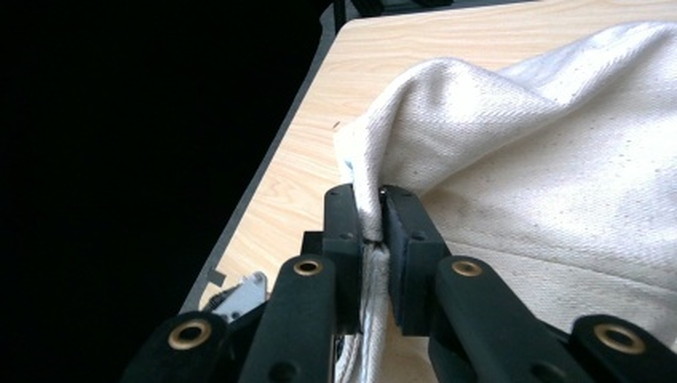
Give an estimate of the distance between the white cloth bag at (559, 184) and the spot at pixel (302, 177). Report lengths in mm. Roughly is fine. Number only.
444
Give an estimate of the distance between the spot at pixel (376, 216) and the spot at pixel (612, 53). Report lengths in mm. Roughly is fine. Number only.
113
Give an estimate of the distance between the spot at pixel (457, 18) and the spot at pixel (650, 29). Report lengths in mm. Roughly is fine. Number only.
438
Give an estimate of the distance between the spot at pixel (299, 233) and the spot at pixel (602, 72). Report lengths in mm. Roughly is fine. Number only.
440
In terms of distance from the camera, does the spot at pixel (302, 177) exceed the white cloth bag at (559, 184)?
Yes.
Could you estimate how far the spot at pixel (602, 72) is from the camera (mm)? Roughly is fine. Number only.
129
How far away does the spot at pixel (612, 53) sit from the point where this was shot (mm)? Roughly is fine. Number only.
128
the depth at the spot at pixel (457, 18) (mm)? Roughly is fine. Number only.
509
